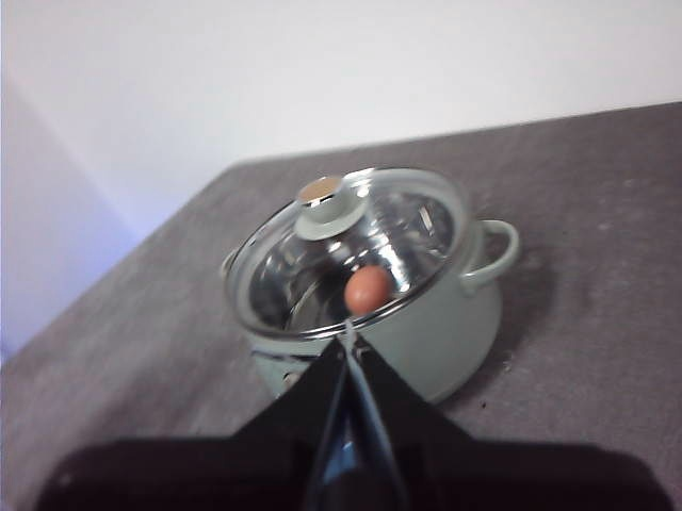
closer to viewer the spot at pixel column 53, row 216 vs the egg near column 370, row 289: the egg near column 370, row 289
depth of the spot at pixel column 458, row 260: 37.2 centimetres
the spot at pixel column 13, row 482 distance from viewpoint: 55.4 centimetres
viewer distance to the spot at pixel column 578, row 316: 45.1 centimetres
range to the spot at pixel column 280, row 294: 50.7 centimetres
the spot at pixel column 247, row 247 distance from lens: 51.1 centimetres
